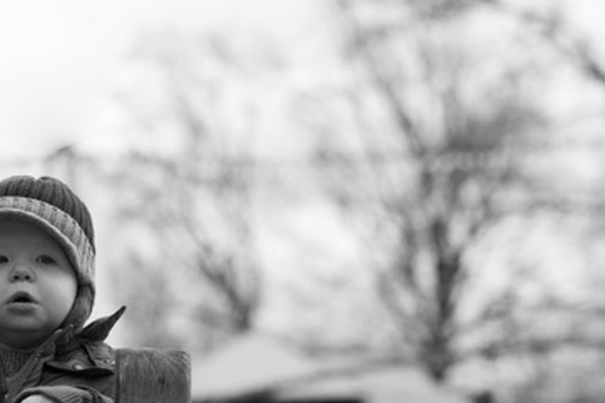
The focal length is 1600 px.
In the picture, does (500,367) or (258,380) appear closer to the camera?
(258,380)

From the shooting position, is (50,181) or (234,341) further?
(234,341)

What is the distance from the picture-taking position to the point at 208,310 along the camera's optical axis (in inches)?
1615

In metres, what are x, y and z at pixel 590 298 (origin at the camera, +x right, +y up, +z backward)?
(5.74, -1.93, -31.96)

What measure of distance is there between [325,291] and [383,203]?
2643 mm

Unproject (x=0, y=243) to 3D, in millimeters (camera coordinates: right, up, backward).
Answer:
(-482, -67, -2555)

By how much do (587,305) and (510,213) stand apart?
293 inches

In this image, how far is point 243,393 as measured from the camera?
1956 cm

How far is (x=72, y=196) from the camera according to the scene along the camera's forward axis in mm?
2650

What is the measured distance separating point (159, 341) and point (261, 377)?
63.8 feet

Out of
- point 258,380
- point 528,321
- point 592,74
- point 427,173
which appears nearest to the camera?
point 258,380

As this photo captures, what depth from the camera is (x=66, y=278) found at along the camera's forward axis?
2.57 m

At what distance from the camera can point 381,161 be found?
118ft

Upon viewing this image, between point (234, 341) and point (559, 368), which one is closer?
point (234, 341)

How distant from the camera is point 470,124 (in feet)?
118

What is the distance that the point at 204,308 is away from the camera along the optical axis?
4107 cm

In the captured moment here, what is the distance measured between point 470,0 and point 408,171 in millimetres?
12186

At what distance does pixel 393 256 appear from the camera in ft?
125

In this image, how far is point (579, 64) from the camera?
2461 cm

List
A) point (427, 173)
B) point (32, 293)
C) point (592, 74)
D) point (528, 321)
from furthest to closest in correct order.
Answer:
point (427, 173) → point (528, 321) → point (592, 74) → point (32, 293)

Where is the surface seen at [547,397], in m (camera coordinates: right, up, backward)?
(6.34, -5.07, -41.45)

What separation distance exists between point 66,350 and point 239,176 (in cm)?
3013

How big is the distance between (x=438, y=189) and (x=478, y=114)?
1.96 metres
